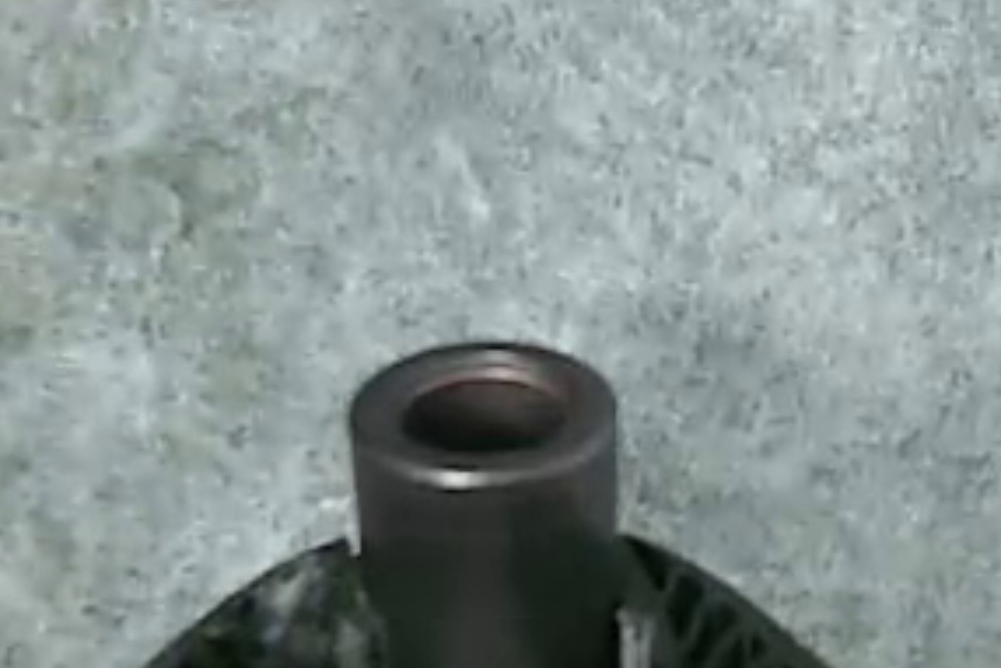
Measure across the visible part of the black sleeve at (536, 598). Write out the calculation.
Actual span ≈ 1.9 cm
Edges: (376, 611), (624, 592)
Span in pixels = √((624 − 376)² + (611 − 592)²) = 249 px
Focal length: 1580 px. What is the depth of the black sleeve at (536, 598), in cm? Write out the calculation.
Depth = focal length × actual span / span in pixels = 1580 × 1.9 / 249 = 12.1 cm
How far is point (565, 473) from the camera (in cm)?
11.3
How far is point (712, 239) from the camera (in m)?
0.171
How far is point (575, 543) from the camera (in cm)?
11.6
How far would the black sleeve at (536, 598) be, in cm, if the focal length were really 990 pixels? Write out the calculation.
Depth = focal length × actual span / span in pixels = 990 × 1.9 / 249 = 7.6 cm
